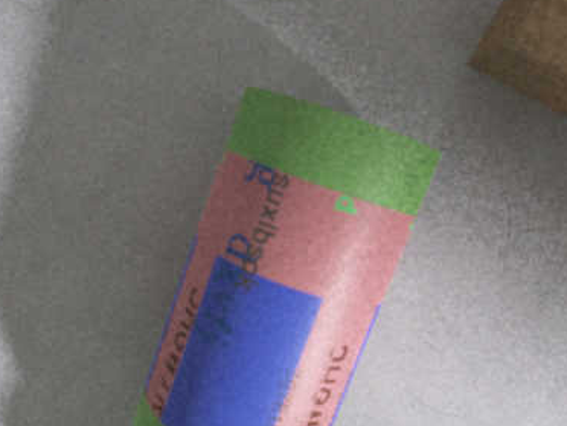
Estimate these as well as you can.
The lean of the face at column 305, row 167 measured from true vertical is 78 degrees.
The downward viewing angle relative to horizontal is 83 degrees.
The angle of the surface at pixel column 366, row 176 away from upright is 73 degrees.
